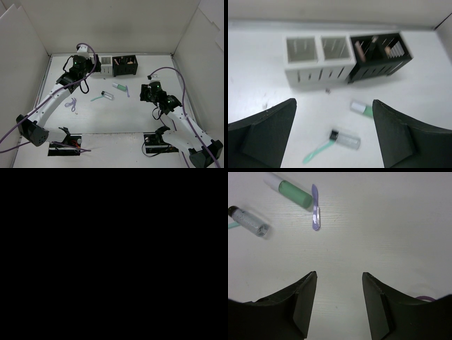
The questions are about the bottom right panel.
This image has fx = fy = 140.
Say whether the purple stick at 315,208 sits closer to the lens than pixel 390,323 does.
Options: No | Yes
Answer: No
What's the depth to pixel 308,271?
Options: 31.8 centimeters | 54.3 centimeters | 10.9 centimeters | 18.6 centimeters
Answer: 31.8 centimeters
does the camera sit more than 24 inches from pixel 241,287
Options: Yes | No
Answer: No
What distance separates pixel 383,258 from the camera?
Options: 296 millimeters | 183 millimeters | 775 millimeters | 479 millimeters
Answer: 296 millimeters
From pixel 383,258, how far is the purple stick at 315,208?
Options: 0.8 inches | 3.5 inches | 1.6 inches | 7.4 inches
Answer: 7.4 inches
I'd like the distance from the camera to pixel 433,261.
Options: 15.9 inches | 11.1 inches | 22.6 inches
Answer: 11.1 inches
